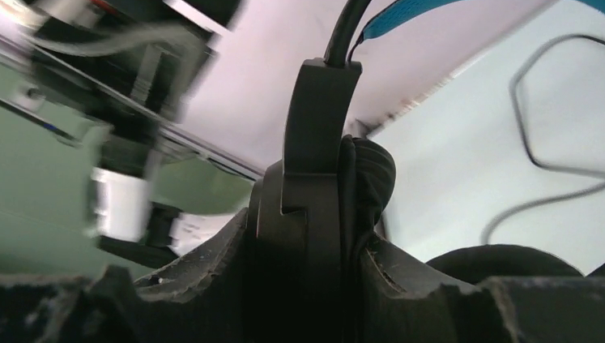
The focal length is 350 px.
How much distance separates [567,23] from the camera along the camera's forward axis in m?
0.48

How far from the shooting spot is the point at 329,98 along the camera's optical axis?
10.6cm

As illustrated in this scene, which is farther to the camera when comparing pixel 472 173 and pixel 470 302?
pixel 472 173

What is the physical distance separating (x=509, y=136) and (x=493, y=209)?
0.11m

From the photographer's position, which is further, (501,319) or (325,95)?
(325,95)

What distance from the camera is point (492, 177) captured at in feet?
1.57

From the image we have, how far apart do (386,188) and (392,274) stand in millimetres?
49

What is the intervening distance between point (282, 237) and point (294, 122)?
0.117ft

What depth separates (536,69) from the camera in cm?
49.0

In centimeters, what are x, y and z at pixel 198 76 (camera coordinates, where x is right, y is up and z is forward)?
(-6.6, 6.0, 21.9)

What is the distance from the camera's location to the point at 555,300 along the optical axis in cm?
3.2

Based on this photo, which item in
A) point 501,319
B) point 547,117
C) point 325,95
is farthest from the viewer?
point 547,117

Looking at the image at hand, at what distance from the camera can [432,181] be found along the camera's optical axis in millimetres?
552

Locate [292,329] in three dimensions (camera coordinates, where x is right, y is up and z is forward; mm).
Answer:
(-3, -45, 99)

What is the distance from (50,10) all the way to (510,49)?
0.59 meters

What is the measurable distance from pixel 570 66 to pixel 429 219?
0.901ft

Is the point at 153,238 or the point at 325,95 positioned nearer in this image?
the point at 325,95

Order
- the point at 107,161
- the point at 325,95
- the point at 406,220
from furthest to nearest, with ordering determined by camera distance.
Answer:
1. the point at 406,220
2. the point at 107,161
3. the point at 325,95

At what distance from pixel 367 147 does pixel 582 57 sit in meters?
0.49

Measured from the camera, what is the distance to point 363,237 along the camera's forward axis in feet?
0.34

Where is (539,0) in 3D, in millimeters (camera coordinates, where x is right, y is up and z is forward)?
(382, 275, 557)

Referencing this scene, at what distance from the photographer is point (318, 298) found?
9.8cm

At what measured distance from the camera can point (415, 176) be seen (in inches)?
23.07
